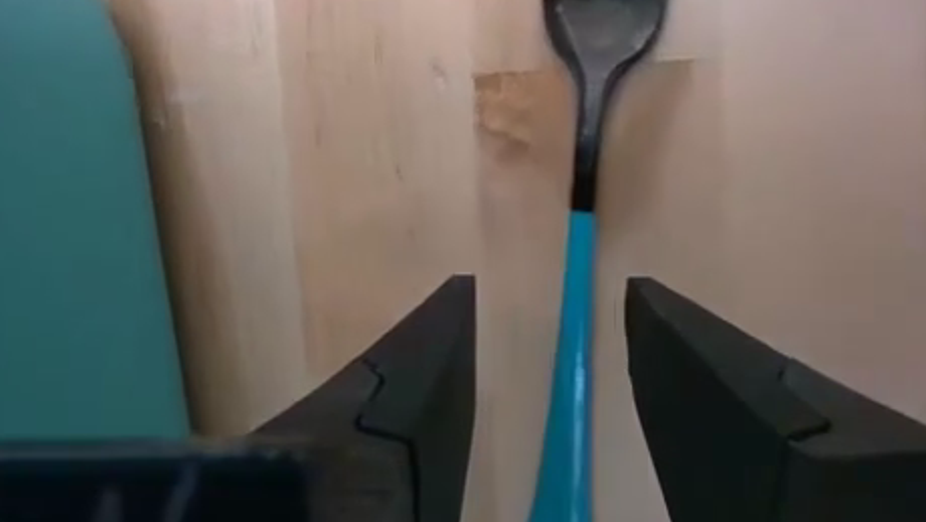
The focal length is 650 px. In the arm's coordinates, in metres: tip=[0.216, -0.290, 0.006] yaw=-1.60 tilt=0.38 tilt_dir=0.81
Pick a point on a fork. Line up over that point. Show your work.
Fork: at (592, 184)
Spot straight below the gripper: (564, 289)
Offset right in the image ≈ 0.004 m
Offset up in the image ≈ 0.019 m
Image right, in the arm's axes = (cos(yaw), sin(yaw)) = (cos(-1.60), sin(-1.60)) = (-0.029, -1.000)
Image up, in the arm's axes = (-sin(yaw), cos(yaw)) = (1.000, -0.029)
Move = offset right × image right + offset up × image up = 0.004 × (-0.029, -1.000) + 0.019 × (1.000, -0.029) = (0.019, -0.005) m
Goal = tip + move = (0.216, -0.290) + (0.019, -0.005) = (0.235, -0.295) m
Length of the move = √(0.019² + (-0.005)²) = 0.01965 m
Lined up to begin with (within 0.02 m)? 0.01965 < 0.02, so yes
